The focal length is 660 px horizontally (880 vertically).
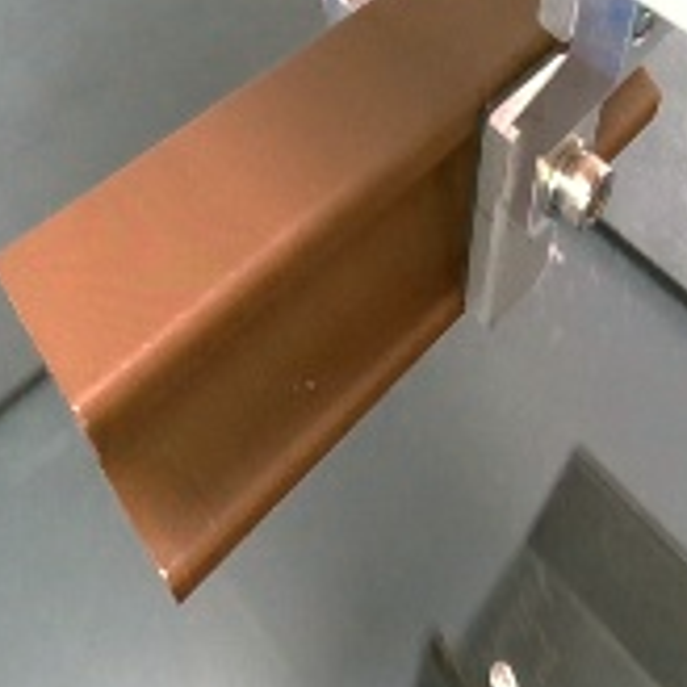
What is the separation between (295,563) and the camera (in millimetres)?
289

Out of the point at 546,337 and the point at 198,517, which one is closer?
the point at 198,517

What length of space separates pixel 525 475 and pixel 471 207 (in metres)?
0.194

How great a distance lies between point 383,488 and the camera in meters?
0.304

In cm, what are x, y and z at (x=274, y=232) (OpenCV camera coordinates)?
(-1.0, -1.3, 10.3)

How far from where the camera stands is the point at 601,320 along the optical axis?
34.6 centimetres

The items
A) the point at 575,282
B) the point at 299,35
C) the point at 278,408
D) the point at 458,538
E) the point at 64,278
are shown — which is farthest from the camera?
the point at 299,35

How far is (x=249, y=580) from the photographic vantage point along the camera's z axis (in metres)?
0.287

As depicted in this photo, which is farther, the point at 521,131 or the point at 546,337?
the point at 546,337

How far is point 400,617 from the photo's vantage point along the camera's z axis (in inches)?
10.90

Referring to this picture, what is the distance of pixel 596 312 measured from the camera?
348 mm

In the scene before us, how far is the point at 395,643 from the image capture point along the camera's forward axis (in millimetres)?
273

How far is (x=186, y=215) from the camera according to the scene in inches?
4.18

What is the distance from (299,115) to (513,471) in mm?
223

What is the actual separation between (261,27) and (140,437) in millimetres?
306

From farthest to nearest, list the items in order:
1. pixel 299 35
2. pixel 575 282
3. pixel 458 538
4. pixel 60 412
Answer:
1. pixel 299 35
2. pixel 575 282
3. pixel 60 412
4. pixel 458 538

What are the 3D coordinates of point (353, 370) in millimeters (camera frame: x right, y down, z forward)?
(2, 4, 133)

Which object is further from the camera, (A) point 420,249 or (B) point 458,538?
(B) point 458,538

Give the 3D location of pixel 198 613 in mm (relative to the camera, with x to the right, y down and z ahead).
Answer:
(-61, 86, 281)

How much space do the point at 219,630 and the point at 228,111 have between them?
7.96 inches

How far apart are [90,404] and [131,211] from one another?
27 mm

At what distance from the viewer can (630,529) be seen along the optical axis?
25.8 cm

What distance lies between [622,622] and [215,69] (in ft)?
0.947
